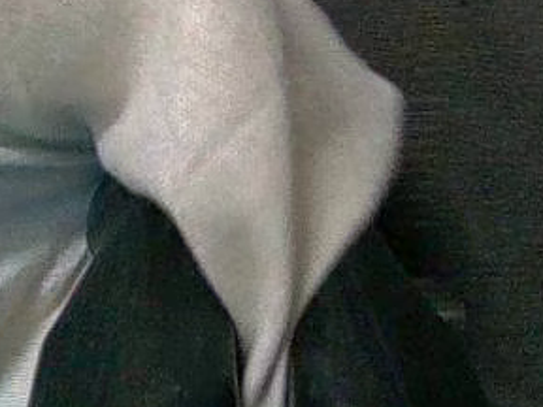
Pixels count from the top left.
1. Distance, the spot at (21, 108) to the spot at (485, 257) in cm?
They're about 7.8 centimetres apart.
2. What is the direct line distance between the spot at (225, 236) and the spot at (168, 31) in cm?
Somewhere around 1.8 centimetres.
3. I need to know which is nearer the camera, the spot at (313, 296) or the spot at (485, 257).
It looks like the spot at (313, 296) is nearer.
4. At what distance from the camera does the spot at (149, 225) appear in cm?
About 6.5 centimetres from the camera.
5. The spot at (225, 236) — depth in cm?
6.5 centimetres, roughly.
